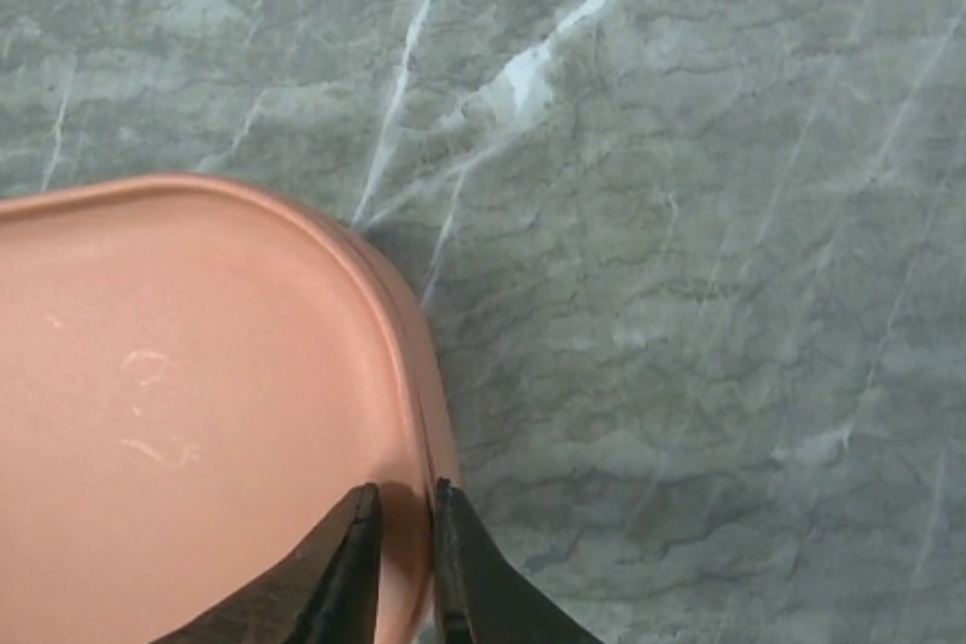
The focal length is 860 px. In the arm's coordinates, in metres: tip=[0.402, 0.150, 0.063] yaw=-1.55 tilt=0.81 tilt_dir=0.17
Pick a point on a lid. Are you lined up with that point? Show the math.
Lid: at (129, 381)
Spot straight below the gripper: (403, 506)
Gap right in the image: about -0.046 m
Gap up in the image: about 0.021 m
Image right, in the arm's axes = (cos(yaw), sin(yaw)) = (cos(-1.55), sin(-1.55)) = (0.021, -1.000)
Image up, in the arm's axes = (-sin(yaw), cos(yaw)) = (1.000, 0.021)
Move = gap right * image right + gap up * image up = -0.046 * (0.021, -1.000) + 0.021 * (1.000, 0.021) = (0.020, 0.046) m
Goal = tip + move = (0.402, 0.150) + (0.020, 0.046) = (0.422, 0.196) m
Length of the move = sqrt(0.020^2 + 0.046^2) = 0.050 m
Lined up (within 0.02 m)? 0.050 >= 0.02, so no
